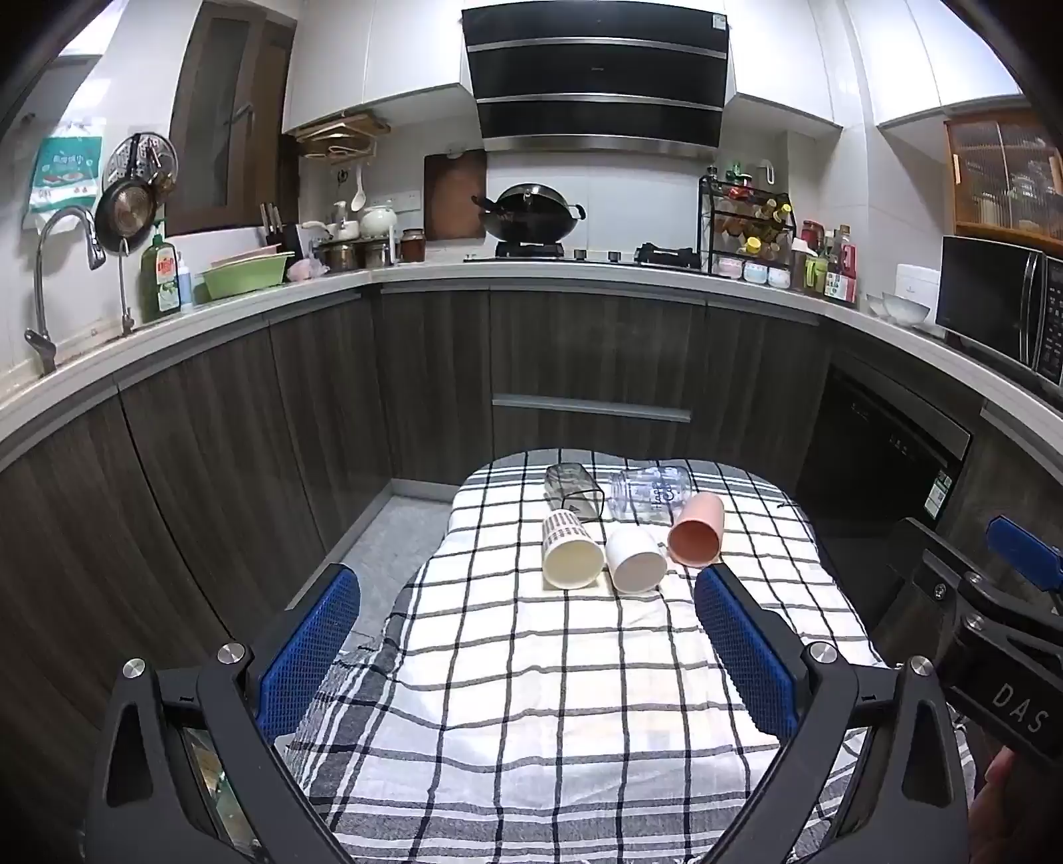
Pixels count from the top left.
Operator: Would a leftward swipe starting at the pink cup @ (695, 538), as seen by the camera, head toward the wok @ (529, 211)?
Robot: yes
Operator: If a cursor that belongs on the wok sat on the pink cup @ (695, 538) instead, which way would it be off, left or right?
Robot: right
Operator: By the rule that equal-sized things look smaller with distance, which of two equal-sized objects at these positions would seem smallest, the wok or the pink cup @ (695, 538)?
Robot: the wok
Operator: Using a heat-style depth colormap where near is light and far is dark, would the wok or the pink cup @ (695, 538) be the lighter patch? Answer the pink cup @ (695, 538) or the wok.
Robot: the pink cup
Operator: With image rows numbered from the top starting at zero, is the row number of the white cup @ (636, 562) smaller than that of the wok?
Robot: no
